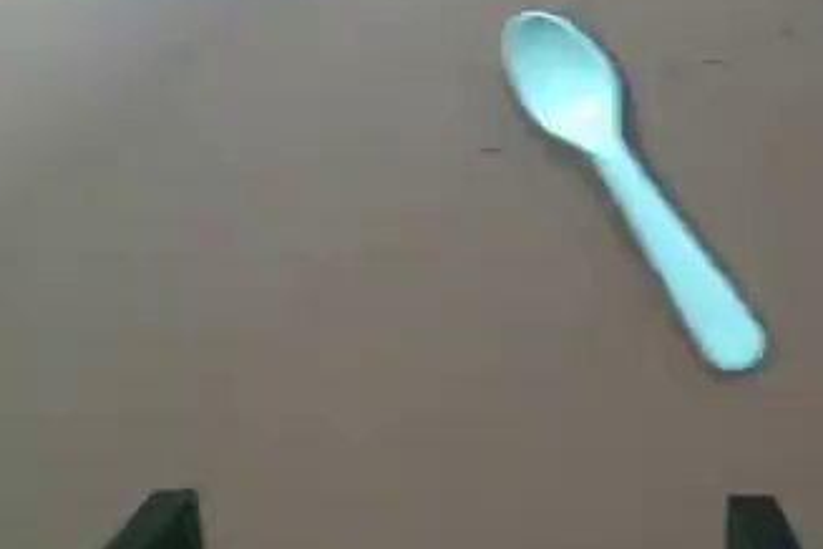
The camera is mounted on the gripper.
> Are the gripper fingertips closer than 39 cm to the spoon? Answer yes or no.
yes
